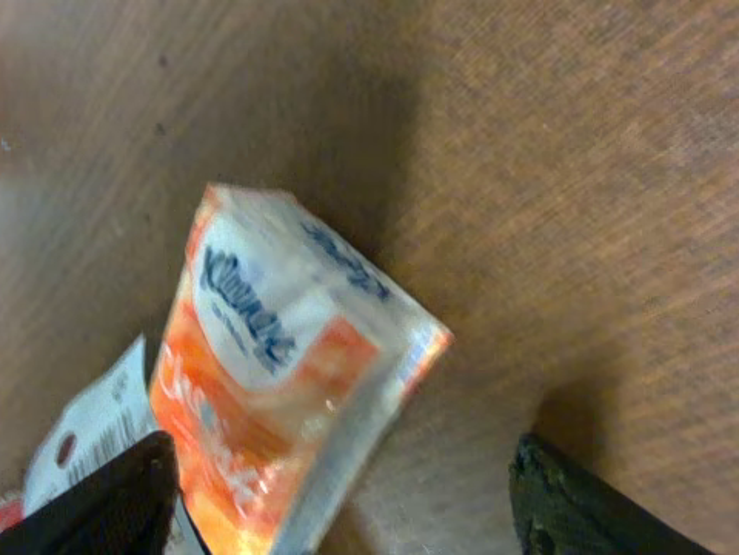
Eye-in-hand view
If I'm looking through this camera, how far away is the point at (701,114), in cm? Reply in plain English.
From the viewpoint of this photo, the point at (701,114) is 8.1 centimetres away.
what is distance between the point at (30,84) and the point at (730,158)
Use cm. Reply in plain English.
The point at (730,158) lies at a distance from the point at (30,84) of about 22.1 centimetres.
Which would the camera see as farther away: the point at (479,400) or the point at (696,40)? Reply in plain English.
Looking at the point at (479,400) and the point at (696,40), the one further back is the point at (479,400).
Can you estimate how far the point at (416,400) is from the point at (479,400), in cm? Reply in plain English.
The vector from the point at (479,400) to the point at (416,400) has a length of 1.5 centimetres.
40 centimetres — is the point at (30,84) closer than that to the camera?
yes
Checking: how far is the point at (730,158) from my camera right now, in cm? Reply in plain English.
The point at (730,158) has a depth from the camera of 8.0 centimetres.
